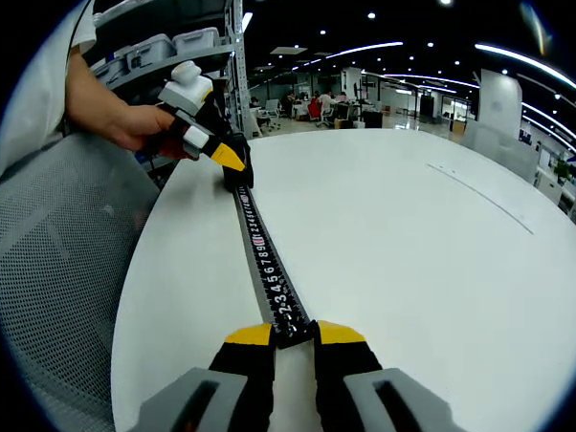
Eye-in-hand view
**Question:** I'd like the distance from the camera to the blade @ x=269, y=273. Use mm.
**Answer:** 156 millimetres.

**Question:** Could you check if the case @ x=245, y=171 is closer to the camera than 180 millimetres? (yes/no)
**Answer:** No.

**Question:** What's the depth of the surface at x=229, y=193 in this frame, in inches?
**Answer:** 12 inches.

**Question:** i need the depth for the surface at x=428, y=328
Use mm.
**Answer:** 106 millimetres.

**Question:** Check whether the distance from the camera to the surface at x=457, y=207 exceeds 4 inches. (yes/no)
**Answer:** Yes.

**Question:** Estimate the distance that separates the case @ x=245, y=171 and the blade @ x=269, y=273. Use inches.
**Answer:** 7 inches.

